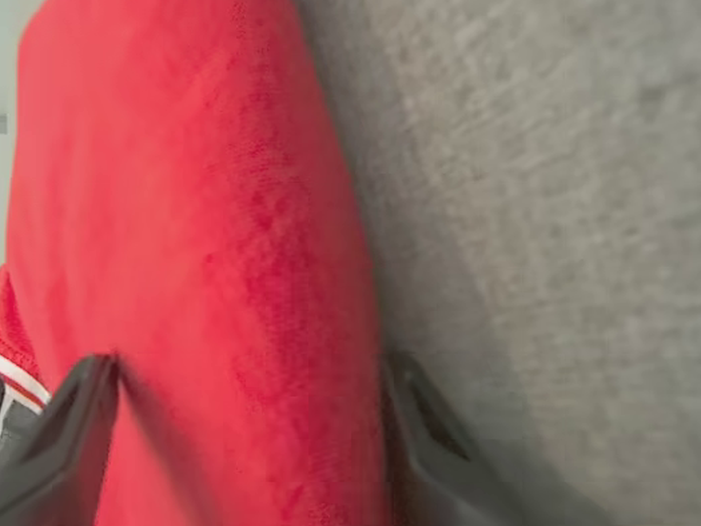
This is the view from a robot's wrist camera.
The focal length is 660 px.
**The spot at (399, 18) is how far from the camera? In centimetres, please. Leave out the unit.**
9.8

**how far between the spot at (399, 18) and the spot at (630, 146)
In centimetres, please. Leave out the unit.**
3.9

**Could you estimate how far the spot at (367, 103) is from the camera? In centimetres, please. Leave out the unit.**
10.7

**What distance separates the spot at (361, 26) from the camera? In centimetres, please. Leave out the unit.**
10.5

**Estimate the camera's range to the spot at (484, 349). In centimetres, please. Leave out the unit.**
9.5

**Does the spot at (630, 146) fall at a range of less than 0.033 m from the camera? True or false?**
false

